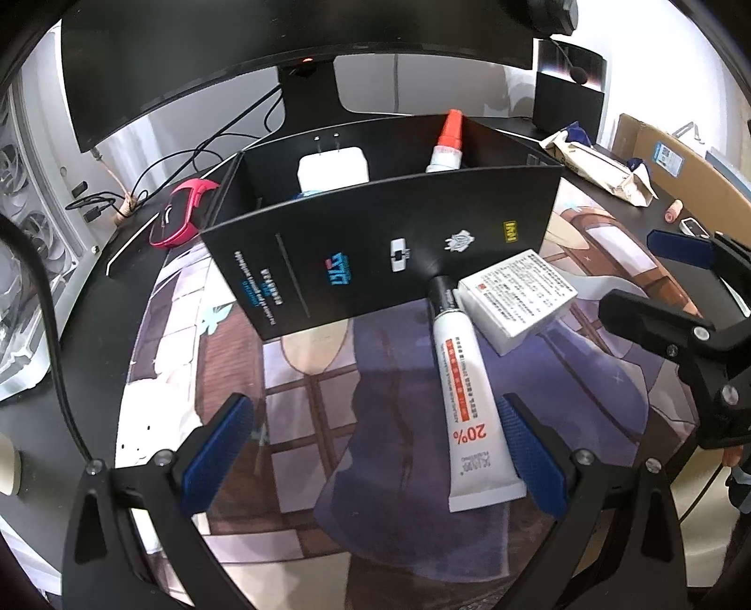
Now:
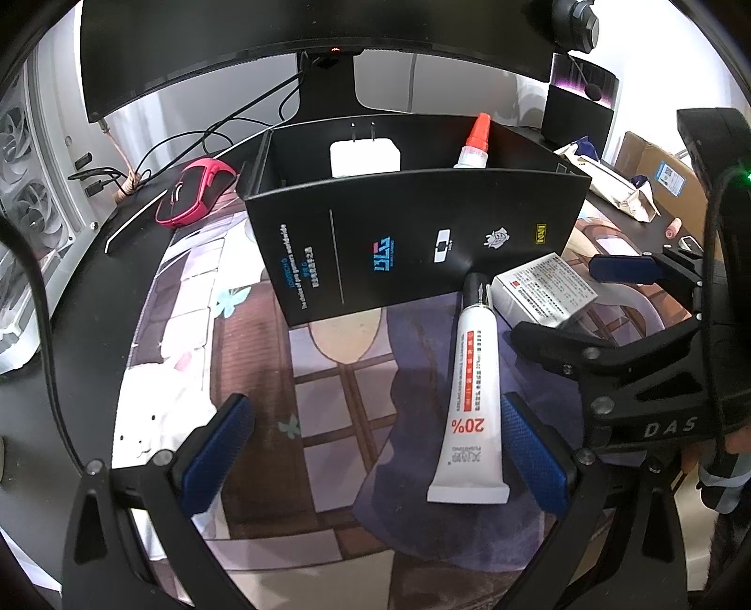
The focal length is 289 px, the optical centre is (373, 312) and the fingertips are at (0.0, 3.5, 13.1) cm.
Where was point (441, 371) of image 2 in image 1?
[405, 379]
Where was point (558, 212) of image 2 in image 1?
[529, 207]
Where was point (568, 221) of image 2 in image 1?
[541, 215]
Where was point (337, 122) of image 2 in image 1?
[301, 137]
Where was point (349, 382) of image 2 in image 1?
[314, 393]
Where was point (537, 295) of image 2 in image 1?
[505, 297]
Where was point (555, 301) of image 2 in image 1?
[525, 302]
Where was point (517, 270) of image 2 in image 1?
[486, 271]
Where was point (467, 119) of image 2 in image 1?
[437, 117]
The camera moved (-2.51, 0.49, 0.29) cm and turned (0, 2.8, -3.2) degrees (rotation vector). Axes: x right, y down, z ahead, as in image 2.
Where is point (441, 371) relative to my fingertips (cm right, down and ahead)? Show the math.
Same point in image 1: (405, 379)
Lens distortion: small
With the camera's turn undone = (405, 379) rotated by (0, -2.8, 3.2) degrees = (387, 380)
Shift in x = 387 - 441 = -54 px
Pixels from centre = 387 - 373 = 14 px
Depth = (focal length · move right - pixels from centre · move ahead) / shift = (289 · (-2.51) - 14 · 0.29) / (-54) = (-725.39 - 4.06) / (-54) = -729.45 / (-54) = 13.5 cm
Right of the camera ≈ 3.3 cm
Down from the camera ≈ 2.9 cm
From the fingertips = (right, down, depth) - fingertips = (3.3, 2.9, 13.5) - (0.0, 3.5, 13.1) = (3.3, -0.6, 0.4) cm
Between the fingers? maybe
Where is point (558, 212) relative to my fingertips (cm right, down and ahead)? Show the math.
Same point in image 1: (529, 207)
Lens distortion: too large to triangulate
Depth ≈ 12.9 cm
Right of the camera ≈ 10.2 cm
Down from the camera ≈ -5.5 cm
From the fingertips = (right, down, depth) - fingertips = (10.2, -5.5, 12.9) - (0.0, 3.5, 13.1) = (10.2, -9.0, -0.2) cm
Between the fingers? no
